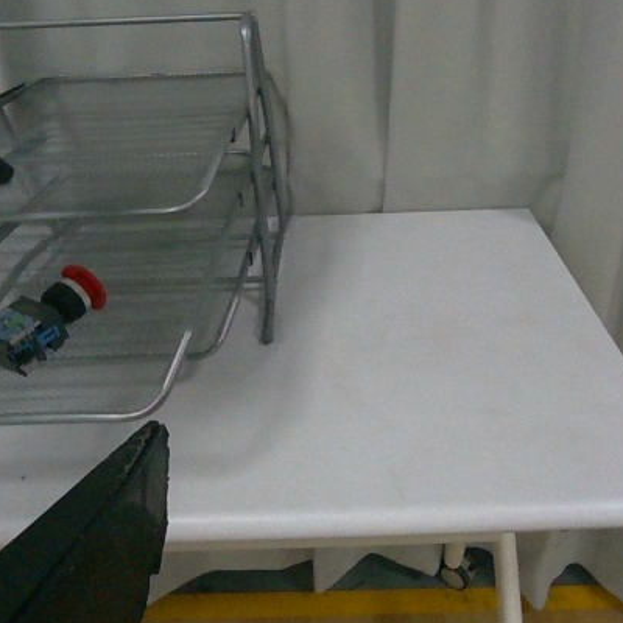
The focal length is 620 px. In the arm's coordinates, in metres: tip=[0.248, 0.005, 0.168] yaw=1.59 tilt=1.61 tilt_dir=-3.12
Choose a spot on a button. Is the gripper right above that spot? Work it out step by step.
Button: at (36, 321)
Where the gripper would land: below the image
Offset right in the image ≈ -0.212 m
Offset up in the image ≈ 0.261 m
Image right, in the arm's axes = (cos(yaw), sin(yaw)) = (cos(1.59), sin(1.59)) = (-0.019, 1.000)
Image up, in the arm's axes = (-sin(yaw), cos(yaw)) = (-1.000, -0.019)
Move = offset right · image right + offset up · image up = -0.212 · (-0.019, 1.000) + 0.261 · (-1.000, -0.019) = (-0.257, -0.217) m
New position = tip + move = (0.248, 0.005) + (-0.257, -0.217) = (-0.009, -0.212) m
Distance to move = √((-0.257)² + (-0.217)²) = 0.336 m
Lined up (within 0.02 m)? 0.336 ≥ 0.02, so no
